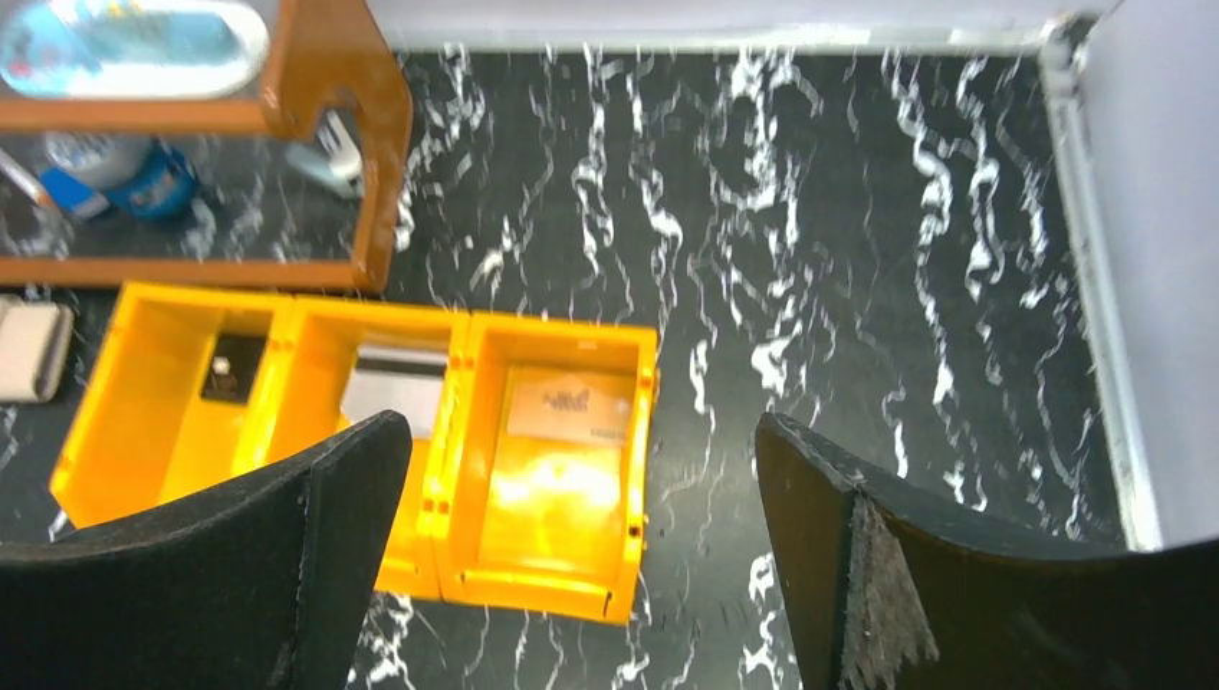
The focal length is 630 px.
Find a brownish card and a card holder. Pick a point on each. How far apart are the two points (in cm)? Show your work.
Brownish card: pixel (568, 403), depth ~ 45.2 cm
Card holder: pixel (29, 352), depth ~ 46.9 cm
Difference in the image plane ~ 41.3 cm
Depth difference = 46.9 - 45.2 = 1.7 cm
Straight-line distance = sqrt(difference in the image plane**2 + depth difference**2) = sqrt(41.3**2 + 1.7**2) = 41.3 cm
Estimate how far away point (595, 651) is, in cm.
41.0
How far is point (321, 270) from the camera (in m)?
0.470
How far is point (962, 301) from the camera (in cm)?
46.7
